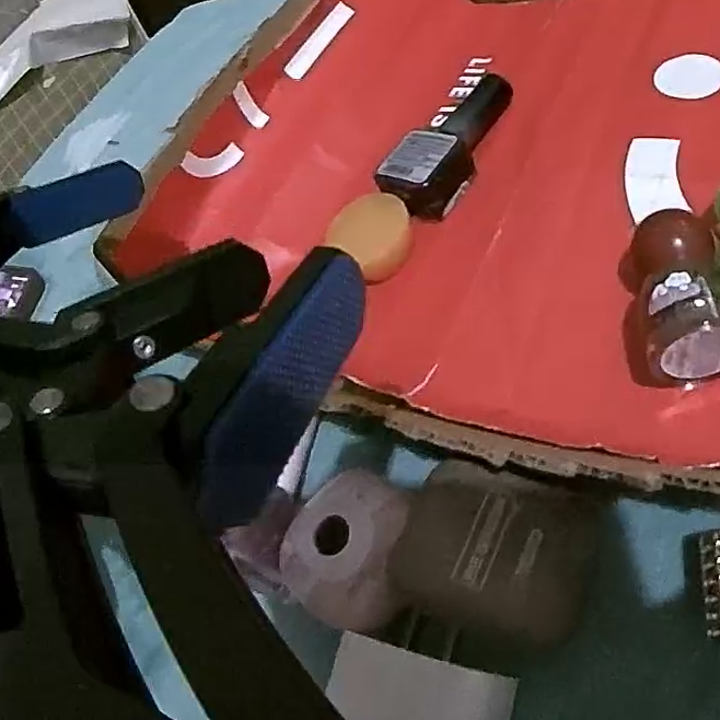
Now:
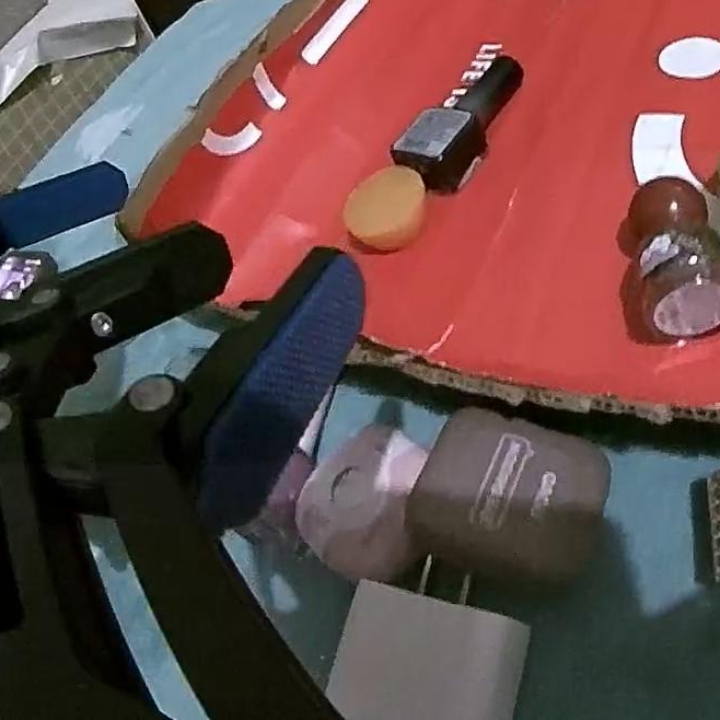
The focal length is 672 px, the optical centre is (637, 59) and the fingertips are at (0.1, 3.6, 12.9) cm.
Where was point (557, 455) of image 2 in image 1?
[544, 512]
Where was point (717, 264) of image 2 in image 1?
out of view
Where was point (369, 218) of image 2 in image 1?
[353, 244]
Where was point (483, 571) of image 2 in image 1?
[467, 627]
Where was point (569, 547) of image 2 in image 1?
[555, 606]
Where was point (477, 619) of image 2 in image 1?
[462, 675]
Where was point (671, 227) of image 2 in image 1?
[676, 264]
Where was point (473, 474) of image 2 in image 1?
[457, 528]
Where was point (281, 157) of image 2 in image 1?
[263, 179]
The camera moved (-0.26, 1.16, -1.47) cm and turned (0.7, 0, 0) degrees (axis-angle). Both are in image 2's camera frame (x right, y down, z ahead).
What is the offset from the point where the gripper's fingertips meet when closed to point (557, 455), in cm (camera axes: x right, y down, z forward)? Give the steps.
Match in image 1: (544, 512)
Lens distortion: too large to triangulate
Depth by eye ≈ 15.5 cm
Right of the camera ≈ -2.1 cm
Down from the camera ≈ 10.5 cm
Offset = (right, down, depth) − fingertips = (-2.1, 10.5, 15.5) − (0.1, 3.6, 12.9) = (-2.2, 6.9, 2.6) cm
If I closed now, would that point be between the fingertips? no
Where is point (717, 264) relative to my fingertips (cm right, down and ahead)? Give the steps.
Match in image 1: out of view, so can't triangulate
Depth by eye ≈ 18.6 cm
Right of the camera ≈ 2.3 cm
Down from the camera ≈ 5.9 cm
Offset = (right, down, depth) − fingertips = (2.3, 5.9, 18.6) − (0.1, 3.6, 12.9) = (2.2, 2.3, 5.7) cm
If I closed now, would that point be between the fingertips? no
